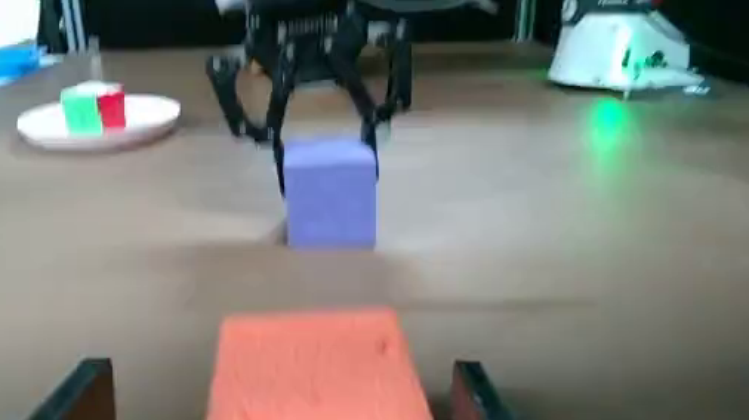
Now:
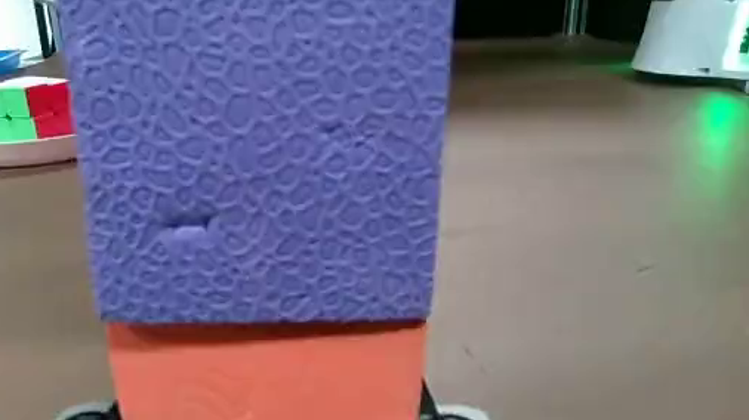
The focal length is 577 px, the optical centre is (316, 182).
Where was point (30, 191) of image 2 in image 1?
[110, 168]
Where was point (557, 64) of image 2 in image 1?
[496, 70]
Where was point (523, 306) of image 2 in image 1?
[412, 228]
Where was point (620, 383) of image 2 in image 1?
[448, 257]
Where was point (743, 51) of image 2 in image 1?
[624, 67]
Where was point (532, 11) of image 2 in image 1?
[487, 18]
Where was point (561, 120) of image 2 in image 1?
[479, 120]
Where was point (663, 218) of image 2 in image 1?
[512, 185]
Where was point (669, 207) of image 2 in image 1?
[519, 179]
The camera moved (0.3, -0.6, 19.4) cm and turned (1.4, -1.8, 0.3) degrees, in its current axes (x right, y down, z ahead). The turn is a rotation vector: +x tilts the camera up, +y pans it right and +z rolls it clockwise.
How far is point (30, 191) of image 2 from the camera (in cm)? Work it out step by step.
Match in image 1: (110, 168)
Lens distortion: small
Corrected for the turn = (110, 168) rotated by (-1.4, 1.8, -0.3) degrees = (130, 183)
Shift in x = 130 - 30 = 100 px
Pixels from centre = 130 - 316 = -186 px
Depth = (focal length * move right - pixels from centre * move ahead) / shift = (577 * 0.3 - (-186) * 19.4) / 100 = (173.1 - (-3608.4)) / 100 = 3781.5 / 100 = 37.8 cm
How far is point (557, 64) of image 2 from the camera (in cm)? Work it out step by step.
Match in image 1: (496, 70)
Lens distortion: small
Corrected for the turn = (496, 70) rotated by (-1.4, 1.8, -0.3) degrees = (515, 82)
Shift in x = 515 - 557 = -42 px
Pixels from centre = 515 - 316 = 199 px
Depth = (focal length * move right - pixels from centre * move ahead) / shift = (577 * 0.3 - 199 * 19.4) / (-42) = (173.1 - 3860.6) / (-42) = -3687.5 / (-42) = 87.8 cm
